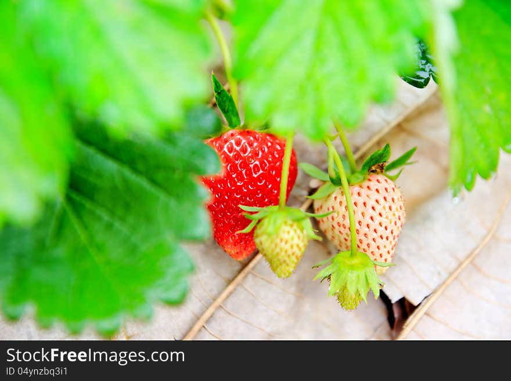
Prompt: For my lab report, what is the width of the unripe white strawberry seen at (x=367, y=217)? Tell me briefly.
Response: Looks like 2.7 cm.

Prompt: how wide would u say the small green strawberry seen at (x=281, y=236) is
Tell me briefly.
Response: Approximately 1.8 cm.

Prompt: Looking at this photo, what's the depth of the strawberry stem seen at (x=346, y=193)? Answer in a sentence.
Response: It's roughly 20.4 cm from the lens.

